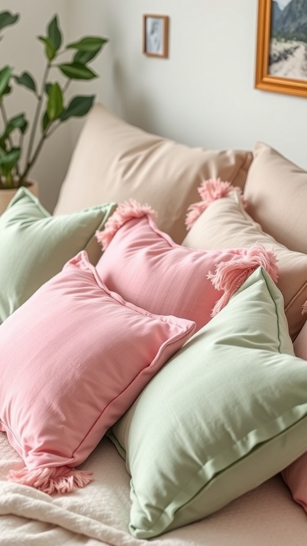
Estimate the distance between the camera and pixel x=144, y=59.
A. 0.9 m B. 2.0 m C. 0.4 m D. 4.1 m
D.
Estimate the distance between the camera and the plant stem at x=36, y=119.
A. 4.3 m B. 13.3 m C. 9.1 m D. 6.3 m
A.
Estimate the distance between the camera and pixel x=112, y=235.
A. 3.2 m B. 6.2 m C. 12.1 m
A.
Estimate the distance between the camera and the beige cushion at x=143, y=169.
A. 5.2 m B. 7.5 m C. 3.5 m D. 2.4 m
C.
